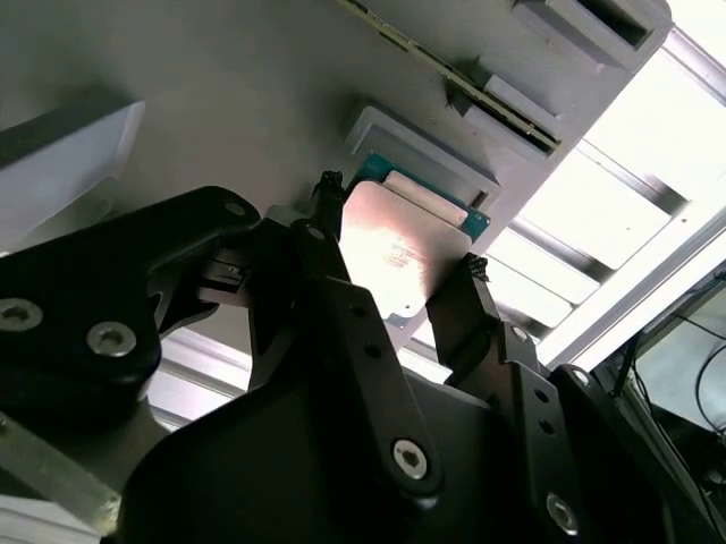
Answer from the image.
**Question:** I want to know how far the cpu at column 397, row 251 is from the camera. Report lengths in inches.
**Answer:** 5.6

**Question:** I want to know how far point column 540, row 270 is from the camera. Report lengths in inches.
**Answer:** 8.0

**Question:** I want to know how far point column 453, row 56 is from the camera. Report lengths in inches.
**Answer:** 5.8

**Question:** I want to know how far point column 701, row 407 is from the camera. Report lengths in inches.
**Answer:** 50.9

**Question:** I want to know how far point column 82, row 100 is from the camera. Report lengths in inches.
**Answer:** 6.2

**Question:** I want to know how far point column 644, row 52 is from the camera. Report lengths in inches.
**Answer:** 4.9

**Question:** How far is the cpu at column 397, row 251 located from point column 653, row 235 (inches)?
**Answer:** 4.9

